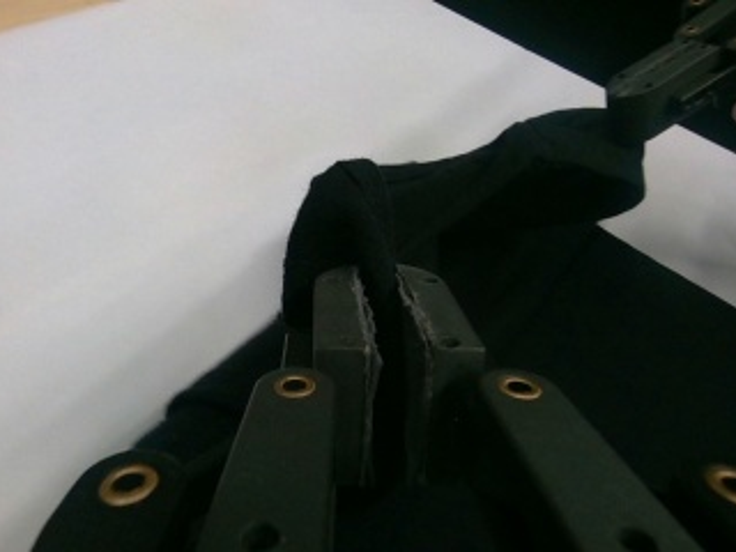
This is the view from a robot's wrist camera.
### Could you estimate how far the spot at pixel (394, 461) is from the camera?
8.7 centimeters

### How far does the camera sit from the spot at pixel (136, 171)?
26.8 centimeters

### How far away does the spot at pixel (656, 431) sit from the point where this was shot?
25.5 centimeters

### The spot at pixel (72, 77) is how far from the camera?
30.3 centimeters

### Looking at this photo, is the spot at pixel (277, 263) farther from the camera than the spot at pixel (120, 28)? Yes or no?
no

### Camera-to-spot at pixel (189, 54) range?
35.2 centimeters

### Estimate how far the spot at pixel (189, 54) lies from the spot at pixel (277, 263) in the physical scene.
20.0 centimeters

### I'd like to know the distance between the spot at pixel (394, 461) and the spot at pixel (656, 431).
22.2 centimeters

